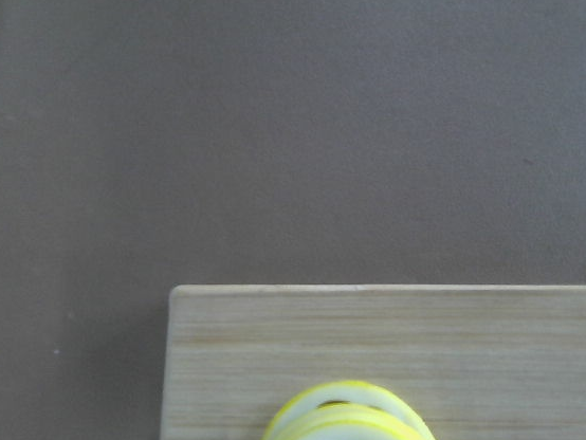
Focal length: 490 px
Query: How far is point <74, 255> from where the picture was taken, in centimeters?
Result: The depth is 19.6 cm.
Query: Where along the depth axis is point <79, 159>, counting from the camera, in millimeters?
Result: Roughly 204 mm.
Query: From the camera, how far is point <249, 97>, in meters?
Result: Somewhere near 0.203 m.
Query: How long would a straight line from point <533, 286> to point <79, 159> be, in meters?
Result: Best guess: 0.180 m.
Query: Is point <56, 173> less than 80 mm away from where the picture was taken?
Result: No.
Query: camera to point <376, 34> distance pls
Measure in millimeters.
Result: I'd say 203 mm.
